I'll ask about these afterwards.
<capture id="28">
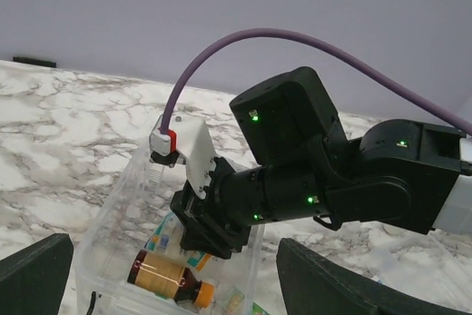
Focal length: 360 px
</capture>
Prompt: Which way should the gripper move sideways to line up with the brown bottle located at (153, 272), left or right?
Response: left

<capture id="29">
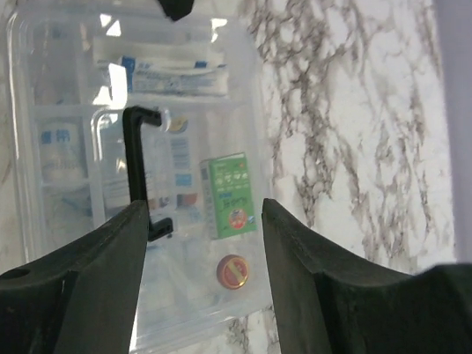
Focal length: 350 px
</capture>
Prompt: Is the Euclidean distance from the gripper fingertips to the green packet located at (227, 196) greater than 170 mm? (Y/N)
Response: N.

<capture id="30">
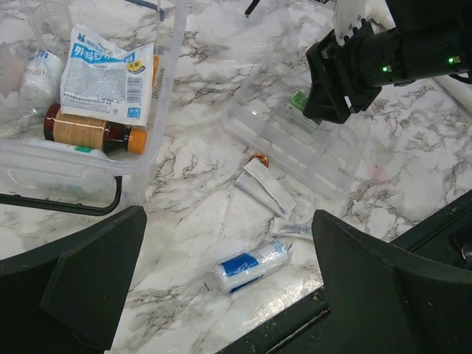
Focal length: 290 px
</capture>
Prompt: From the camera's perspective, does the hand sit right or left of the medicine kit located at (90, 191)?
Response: right

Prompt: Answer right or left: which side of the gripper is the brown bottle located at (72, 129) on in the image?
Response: left

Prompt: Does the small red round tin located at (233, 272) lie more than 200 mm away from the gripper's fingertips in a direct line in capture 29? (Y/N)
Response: N.

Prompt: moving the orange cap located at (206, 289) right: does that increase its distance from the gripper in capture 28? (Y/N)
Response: Y.

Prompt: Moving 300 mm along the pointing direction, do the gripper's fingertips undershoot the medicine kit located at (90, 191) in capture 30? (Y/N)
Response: N.

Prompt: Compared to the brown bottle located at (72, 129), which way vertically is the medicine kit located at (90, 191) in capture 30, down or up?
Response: down

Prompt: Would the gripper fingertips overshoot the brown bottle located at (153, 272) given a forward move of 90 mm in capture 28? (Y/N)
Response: N.

